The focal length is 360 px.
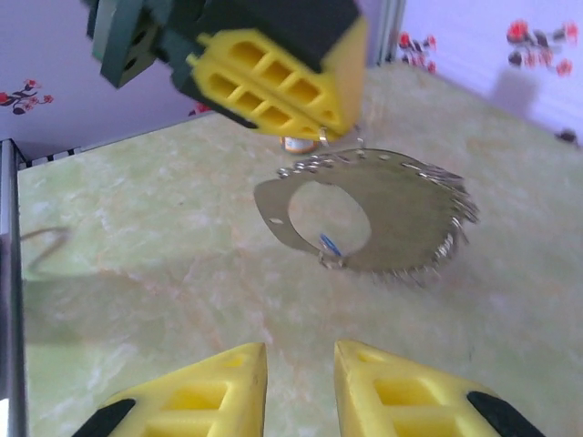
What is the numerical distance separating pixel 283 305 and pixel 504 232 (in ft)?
0.855

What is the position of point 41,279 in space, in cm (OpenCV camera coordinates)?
(-26.0, 6.2, 36.1)

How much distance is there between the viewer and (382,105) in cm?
59.8

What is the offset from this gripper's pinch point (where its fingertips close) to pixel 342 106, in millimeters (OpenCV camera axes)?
(15, -77, 34)

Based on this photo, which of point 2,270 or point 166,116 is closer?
point 2,270

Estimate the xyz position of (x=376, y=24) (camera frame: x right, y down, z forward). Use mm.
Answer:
(173, -409, 737)

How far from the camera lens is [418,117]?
0.567m

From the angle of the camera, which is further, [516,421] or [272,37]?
[272,37]

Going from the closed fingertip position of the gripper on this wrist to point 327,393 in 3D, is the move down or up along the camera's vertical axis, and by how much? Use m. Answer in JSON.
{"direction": "down", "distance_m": 0.102}

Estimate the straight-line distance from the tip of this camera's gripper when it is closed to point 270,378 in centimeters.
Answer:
21.8

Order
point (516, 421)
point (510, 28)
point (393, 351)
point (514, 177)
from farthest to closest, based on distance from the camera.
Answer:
point (510, 28), point (514, 177), point (393, 351), point (516, 421)

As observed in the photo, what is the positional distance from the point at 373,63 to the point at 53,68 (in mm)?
613

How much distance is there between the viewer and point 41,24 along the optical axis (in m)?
0.480

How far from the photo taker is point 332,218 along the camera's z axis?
414mm

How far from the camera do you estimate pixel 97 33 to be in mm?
124

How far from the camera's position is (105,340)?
0.314m

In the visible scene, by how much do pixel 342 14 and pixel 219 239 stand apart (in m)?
0.307

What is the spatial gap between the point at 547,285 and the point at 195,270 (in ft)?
1.151

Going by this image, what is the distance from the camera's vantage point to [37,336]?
1.042 feet

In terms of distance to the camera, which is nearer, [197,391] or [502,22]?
[197,391]

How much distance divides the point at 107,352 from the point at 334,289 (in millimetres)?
212

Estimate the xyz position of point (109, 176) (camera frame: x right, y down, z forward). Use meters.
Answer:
(-0.249, -0.058, 0.477)

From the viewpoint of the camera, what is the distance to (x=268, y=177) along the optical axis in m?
0.467

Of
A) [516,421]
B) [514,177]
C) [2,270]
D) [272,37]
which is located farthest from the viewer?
[514,177]

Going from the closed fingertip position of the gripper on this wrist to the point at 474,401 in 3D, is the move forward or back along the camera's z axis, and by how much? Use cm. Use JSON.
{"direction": "back", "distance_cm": 3.2}

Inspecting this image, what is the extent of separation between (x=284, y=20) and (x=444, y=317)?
300 mm

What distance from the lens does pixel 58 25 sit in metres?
0.489
